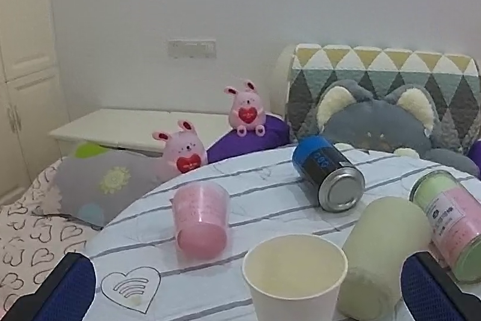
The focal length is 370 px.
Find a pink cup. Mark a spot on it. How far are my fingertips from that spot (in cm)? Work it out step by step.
Where the fingertips would meet: pixel (244, 245), depth: about 13.1 cm
Pink cup: pixel (200, 225), depth: about 36.5 cm
Ahead = object depth - fingertip depth = 36.5 - 13.1 = 23.4 cm
Right of the fingertips: about -4.5 cm
Down from the fingertips: about 4.2 cm
Straight-line distance = sqrt(ahead^2 + right^2 + down^2) = sqrt(23.4^2 + (-4.5)^2 + 4.2^2) = 24.2 cm
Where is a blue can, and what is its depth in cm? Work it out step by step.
Position in the image: (327, 174)
Edges: (310, 183), (347, 159)
Size in pixels = sqrt((347 - 310)^2 + (183 - 159)^2) = 44 px
Physical size: about 5.6 cm
Depth = focal length * physical size / size in pixels = 370 * 5.6 / 44 = 47.1 cm
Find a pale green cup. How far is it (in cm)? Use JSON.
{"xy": [380, 258], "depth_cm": 27.7}
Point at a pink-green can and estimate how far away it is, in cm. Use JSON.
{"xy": [465, 228], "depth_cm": 30.0}
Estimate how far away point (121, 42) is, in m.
1.710
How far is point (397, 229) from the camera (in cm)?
30.0
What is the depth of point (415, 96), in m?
1.006
